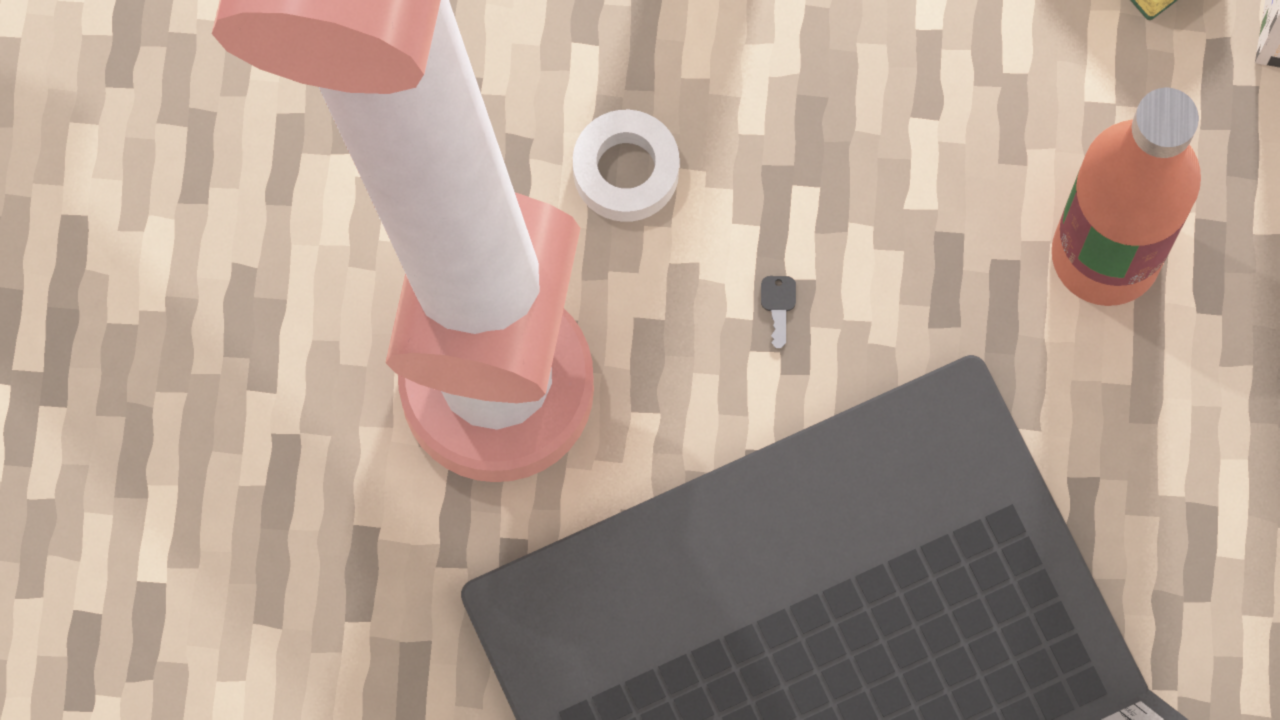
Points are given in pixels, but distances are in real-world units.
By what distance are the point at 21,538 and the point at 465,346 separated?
33.7cm

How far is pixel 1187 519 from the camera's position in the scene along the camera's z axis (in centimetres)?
192.6

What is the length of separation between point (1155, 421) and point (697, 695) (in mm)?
288

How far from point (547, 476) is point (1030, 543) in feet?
0.845

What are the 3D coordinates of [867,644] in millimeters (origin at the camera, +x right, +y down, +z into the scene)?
(119, 148, 1896)

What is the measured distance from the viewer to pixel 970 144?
1.978 m

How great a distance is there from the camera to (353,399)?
1.941 m

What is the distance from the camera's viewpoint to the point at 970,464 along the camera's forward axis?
1921mm

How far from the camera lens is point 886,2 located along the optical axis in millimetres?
1998

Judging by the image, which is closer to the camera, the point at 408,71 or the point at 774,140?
the point at 408,71

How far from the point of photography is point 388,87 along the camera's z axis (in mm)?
1337

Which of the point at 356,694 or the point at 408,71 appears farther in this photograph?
the point at 356,694

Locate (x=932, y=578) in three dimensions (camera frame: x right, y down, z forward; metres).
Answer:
(0.153, 0.115, 1.905)

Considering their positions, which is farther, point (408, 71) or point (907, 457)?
point (907, 457)

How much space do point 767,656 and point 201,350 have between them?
346mm

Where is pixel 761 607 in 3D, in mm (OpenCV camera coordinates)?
(64, 130, 1901)

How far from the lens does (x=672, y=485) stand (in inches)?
75.98

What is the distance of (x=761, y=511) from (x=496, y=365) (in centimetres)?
25.0

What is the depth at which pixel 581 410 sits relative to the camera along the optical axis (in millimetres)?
1906

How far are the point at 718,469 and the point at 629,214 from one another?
0.485 ft

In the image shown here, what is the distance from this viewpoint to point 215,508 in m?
1.926
